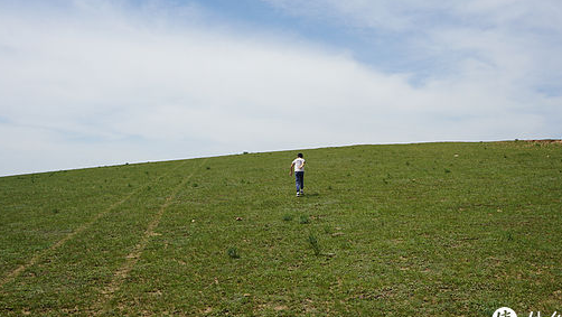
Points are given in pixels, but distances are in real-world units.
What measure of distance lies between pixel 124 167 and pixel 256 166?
18.7 meters

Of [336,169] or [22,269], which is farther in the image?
[336,169]

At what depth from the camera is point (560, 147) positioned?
43713 millimetres

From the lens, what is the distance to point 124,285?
504 inches

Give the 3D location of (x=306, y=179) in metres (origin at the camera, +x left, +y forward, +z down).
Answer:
(-2.19, 33.32, 1.84)

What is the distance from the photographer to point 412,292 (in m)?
11.1

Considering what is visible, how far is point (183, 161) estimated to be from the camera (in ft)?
177

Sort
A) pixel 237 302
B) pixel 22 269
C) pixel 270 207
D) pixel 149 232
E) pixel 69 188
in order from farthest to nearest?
pixel 69 188 > pixel 270 207 > pixel 149 232 > pixel 22 269 > pixel 237 302

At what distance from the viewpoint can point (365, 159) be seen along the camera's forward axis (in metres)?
43.4

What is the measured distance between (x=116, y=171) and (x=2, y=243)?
1131 inches

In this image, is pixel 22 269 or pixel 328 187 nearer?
pixel 22 269

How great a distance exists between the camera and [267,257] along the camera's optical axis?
1479cm

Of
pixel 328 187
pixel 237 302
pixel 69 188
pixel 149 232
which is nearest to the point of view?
pixel 237 302

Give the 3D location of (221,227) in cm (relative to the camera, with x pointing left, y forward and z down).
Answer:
(295, 1935, 344)

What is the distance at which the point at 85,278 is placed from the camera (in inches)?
534

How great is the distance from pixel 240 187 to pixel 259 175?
6.20m

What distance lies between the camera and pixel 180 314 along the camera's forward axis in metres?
10.7

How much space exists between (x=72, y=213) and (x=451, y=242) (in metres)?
21.8

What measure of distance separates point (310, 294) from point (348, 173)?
2445cm

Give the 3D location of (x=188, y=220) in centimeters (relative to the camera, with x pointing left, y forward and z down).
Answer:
(504, 2146, 337)

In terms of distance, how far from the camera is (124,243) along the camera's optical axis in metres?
17.5

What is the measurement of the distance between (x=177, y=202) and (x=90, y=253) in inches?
412

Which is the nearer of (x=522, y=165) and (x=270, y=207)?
(x=270, y=207)
